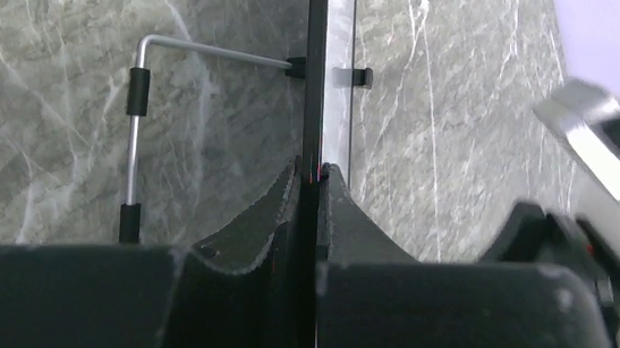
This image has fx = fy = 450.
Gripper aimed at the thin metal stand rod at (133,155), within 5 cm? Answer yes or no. no
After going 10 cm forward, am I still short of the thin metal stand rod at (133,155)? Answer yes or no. no
